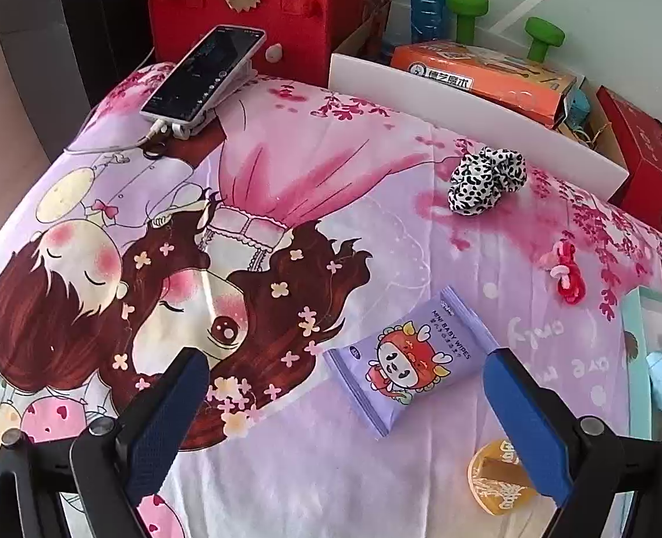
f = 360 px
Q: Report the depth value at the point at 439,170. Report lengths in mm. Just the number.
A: 333
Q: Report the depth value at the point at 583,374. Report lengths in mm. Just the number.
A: 235
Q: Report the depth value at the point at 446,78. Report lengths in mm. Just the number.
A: 394
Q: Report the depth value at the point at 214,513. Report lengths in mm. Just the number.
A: 171
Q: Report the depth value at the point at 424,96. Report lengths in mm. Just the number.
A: 378
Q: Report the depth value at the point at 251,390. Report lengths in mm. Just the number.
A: 214
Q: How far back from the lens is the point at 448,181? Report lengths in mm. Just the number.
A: 325
